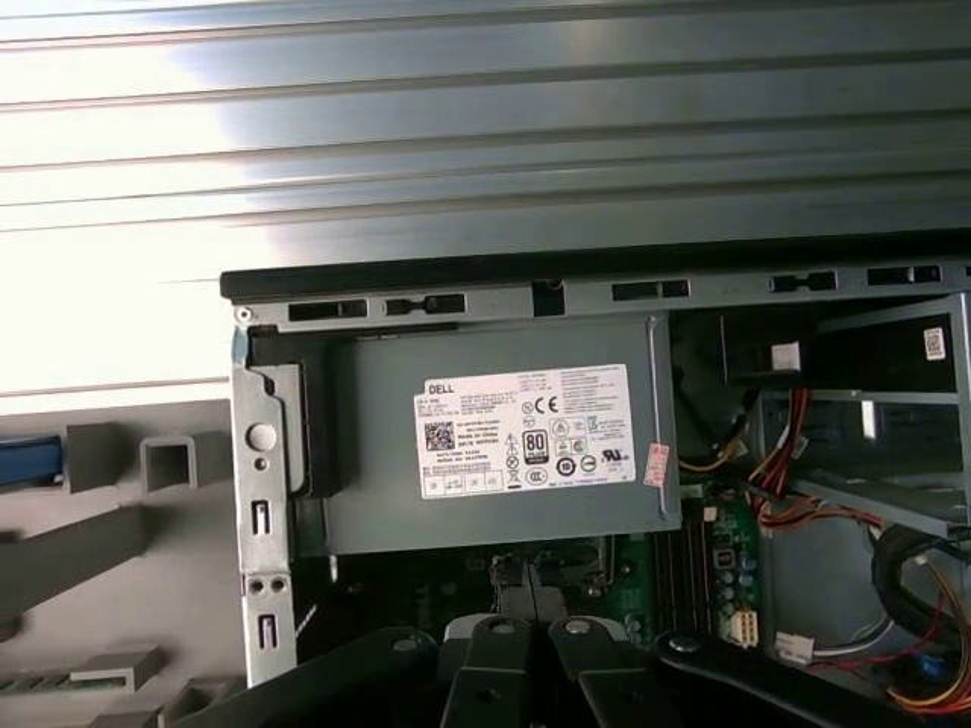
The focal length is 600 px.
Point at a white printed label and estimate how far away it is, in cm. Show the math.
Location: (524, 431)
Endpoints: (418, 441), (629, 422)
Apparent size = √((629 - 418)² + (441 - 422)²) = 212 px
Actual size ≈ 7.6 cm
Depth = focal length · actual size / apparent size = 600 · 7.6 / 212 = 21.5 cm
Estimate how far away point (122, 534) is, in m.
0.338
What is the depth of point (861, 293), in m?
0.210
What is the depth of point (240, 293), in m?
0.201
